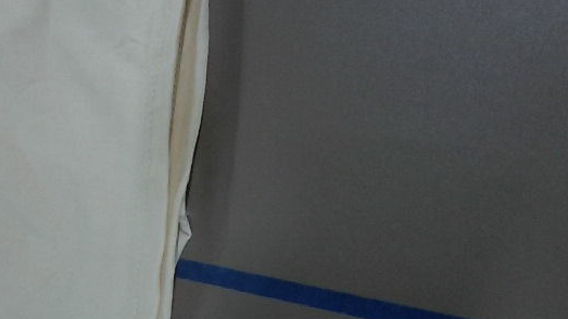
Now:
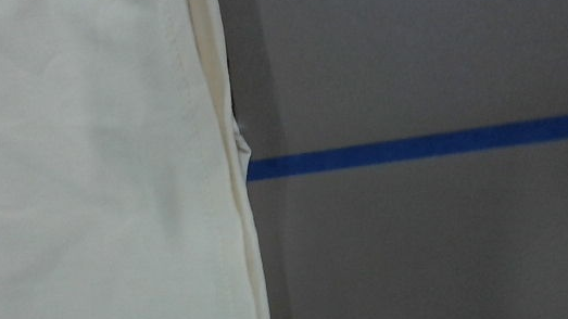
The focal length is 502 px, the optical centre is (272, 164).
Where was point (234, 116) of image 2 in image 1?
[184, 201]
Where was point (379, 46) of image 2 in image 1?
[334, 178]
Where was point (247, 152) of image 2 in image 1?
[187, 234]
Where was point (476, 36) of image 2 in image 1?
[421, 200]
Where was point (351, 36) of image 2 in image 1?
[312, 161]
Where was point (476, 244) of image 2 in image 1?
out of view
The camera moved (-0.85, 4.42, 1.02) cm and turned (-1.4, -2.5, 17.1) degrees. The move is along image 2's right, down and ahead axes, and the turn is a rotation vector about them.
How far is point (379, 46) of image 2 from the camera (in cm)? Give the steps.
Match in image 1: (334, 178)
Lens distortion: small
Without the rotation = (334, 178) rotated by (1.4, 2.5, -17.1) degrees = (356, 144)
Parallax in y = 144 - 46 = 98 px
Pixels from centre = 144 - 164 = -20 px
Depth = (focal length × move down - pixels from centre × move ahead) / parallax = (502 × 4.42 - (-20) × 1.02) / 98 = (2218.84 - (-20.4)) / 98 = 2239.24 / 98 = 22.8 cm
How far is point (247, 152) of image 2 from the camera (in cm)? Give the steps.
Match in image 1: (187, 234)
Lens distortion: small
Without the rotation = (187, 234) rotated by (1.4, 2.5, -17.1) degrees = (232, 240)
Parallax in y = 240 - 152 = 88 px
Pixels from centre = 240 - 164 = 76 px
Depth = (focal length × move down - pixels from centre × move ahead) / parallax = (502 × 4.42 - 76 × 1.02) / 88 = (2218.84 - 77.52) / 88 = 2141.32 / 88 = 24.3 cm
